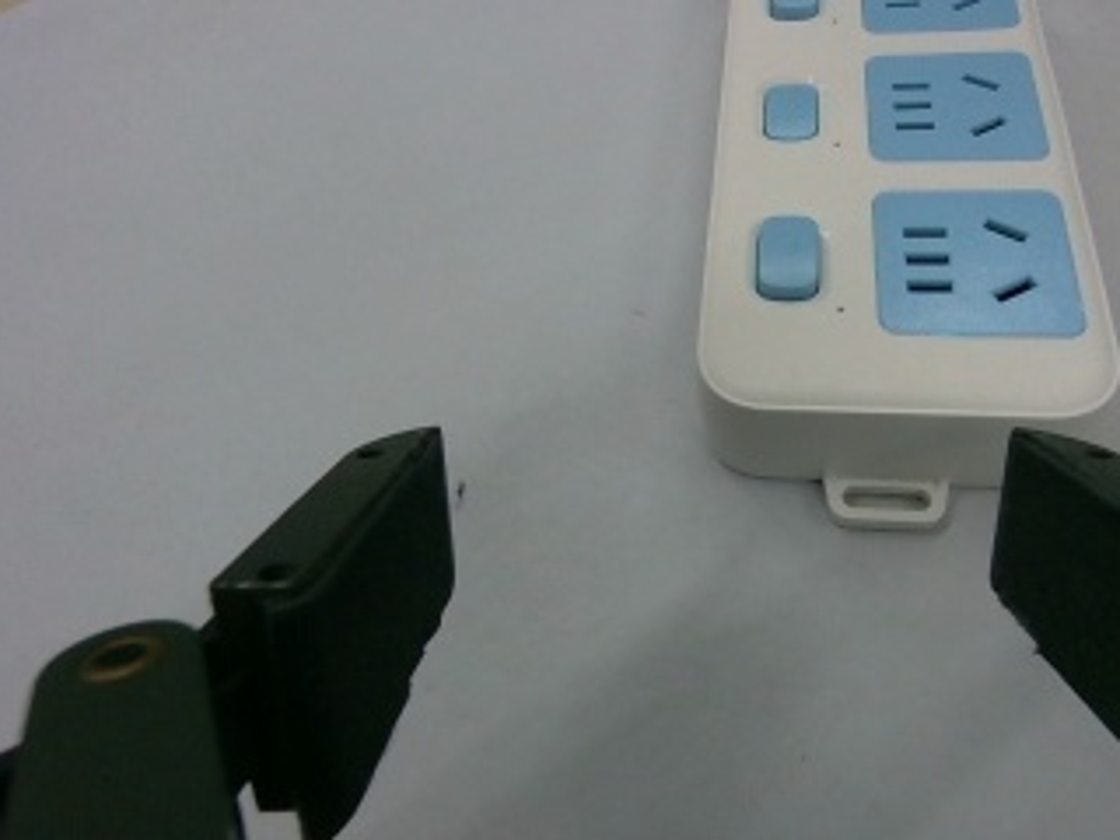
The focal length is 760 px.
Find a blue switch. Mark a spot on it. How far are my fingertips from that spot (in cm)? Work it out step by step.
Where the fingertips would meet: pixel (729, 470), depth ≈ 11.4 cm
Blue switch: pixel (792, 257), depth ≈ 14.3 cm
Forward = object depth - fingertip depth = 14.3 - 11.4 = 2.9 cm
Right of the fingertips ≈ 1.4 cm
Down from the fingertips ≈ -3.8 cm
Straight-line distance = √(forward² + right² + down²) = √(2.9² + 1.4² + (-3.8)²) = 5.0 cm
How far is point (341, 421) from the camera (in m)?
0.17
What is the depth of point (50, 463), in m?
0.17
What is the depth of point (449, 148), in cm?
21.2
